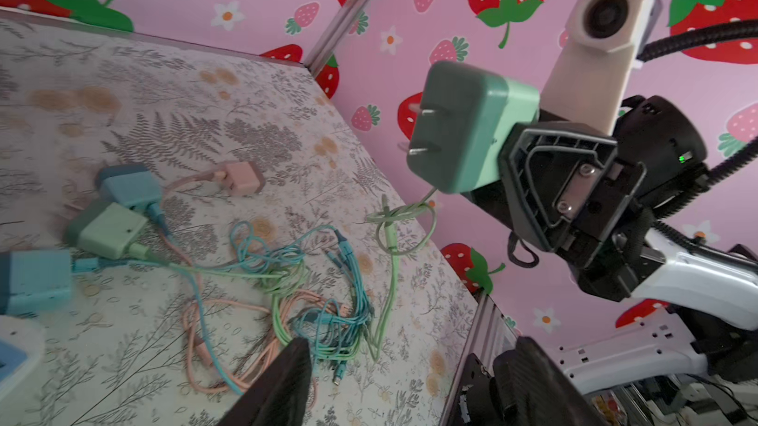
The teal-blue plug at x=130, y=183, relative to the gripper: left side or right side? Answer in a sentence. The lateral correction needed for the teal-blue plug at x=130, y=183 is to the left.
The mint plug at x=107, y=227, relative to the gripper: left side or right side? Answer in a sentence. The lateral correction needed for the mint plug at x=107, y=227 is to the left.
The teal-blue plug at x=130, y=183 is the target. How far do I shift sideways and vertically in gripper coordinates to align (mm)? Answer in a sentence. To line the gripper up with the teal-blue plug at x=130, y=183 in its own frame, it should move 299 millimeters to the left and 70 millimeters down.
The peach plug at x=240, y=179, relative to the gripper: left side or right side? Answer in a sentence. The lateral correction needed for the peach plug at x=240, y=179 is to the left.
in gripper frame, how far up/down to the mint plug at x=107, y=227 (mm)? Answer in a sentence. For the arm to point straight at the mint plug at x=107, y=227, its up/down shift in the tool frame is 86 millimeters down.
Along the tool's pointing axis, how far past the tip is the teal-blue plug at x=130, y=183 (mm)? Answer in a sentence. The forward distance from the fingertips along the gripper's axis to the teal-blue plug at x=130, y=183 is 225 millimeters.
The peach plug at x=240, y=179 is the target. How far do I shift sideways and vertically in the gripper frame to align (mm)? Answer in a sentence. In the end effector's frame, pointing the fingers straight at the peach plug at x=240, y=179 calls for a shift of 240 millimeters to the left and 114 millimeters down.
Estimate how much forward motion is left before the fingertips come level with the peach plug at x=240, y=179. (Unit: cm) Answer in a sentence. In the pointing direction, the distance still to close between the jaws and the peach plug at x=240, y=179 is 31.6 centimeters.
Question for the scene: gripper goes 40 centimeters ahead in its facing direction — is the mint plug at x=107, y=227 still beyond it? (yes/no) No.
